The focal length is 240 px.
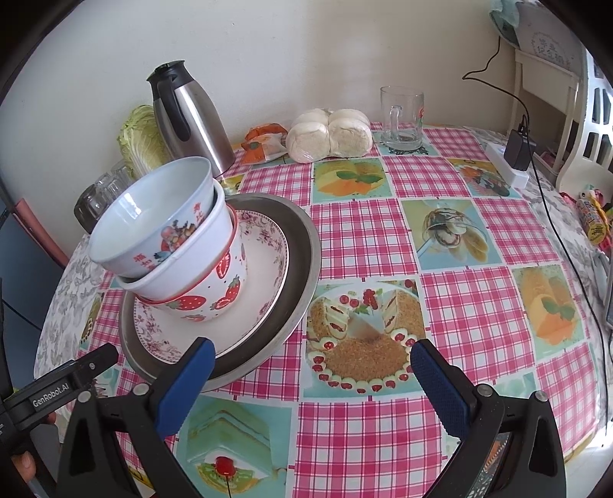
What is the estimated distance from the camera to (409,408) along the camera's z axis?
0.530 ft

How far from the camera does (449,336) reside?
18.9 cm

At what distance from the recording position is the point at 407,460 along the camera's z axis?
133 mm

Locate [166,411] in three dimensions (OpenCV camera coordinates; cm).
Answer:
(-4.6, 4.5, 5.4)

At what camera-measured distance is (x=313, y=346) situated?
0.210 m

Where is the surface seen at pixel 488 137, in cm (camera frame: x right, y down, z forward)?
(43.3, -32.2, 38.1)

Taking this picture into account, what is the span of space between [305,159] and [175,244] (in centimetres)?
31.9

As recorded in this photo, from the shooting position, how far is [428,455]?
131 mm

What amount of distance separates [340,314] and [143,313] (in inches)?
8.14

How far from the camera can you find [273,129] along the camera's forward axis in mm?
439

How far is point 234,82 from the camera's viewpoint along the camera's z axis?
1.348 feet

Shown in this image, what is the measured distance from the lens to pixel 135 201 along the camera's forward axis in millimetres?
160

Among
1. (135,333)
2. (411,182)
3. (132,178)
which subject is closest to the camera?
(135,333)

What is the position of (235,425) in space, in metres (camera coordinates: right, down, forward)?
(-0.069, 0.143, 0.174)

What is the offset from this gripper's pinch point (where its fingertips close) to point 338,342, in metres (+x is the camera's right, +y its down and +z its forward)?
(0.024, 0.030, 0.079)

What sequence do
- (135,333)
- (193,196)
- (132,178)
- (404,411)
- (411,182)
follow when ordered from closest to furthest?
1. (193,196)
2. (404,411)
3. (135,333)
4. (411,182)
5. (132,178)

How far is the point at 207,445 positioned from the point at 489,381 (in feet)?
0.891

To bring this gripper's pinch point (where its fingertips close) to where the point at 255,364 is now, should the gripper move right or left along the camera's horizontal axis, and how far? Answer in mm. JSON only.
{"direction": "left", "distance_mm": 37}

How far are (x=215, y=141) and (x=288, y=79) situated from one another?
9.29 inches

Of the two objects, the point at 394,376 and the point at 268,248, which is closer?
the point at 394,376

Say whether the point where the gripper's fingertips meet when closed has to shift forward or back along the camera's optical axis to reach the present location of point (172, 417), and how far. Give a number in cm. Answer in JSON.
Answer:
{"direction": "back", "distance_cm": 7.3}

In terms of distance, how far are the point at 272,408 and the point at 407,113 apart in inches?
17.95

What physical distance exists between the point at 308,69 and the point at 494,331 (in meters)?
0.596

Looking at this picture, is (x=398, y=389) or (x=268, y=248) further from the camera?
(x=268, y=248)

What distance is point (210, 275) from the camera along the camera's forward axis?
15.2cm

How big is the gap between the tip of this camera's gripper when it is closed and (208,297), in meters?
0.086

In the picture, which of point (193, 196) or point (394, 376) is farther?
point (394, 376)
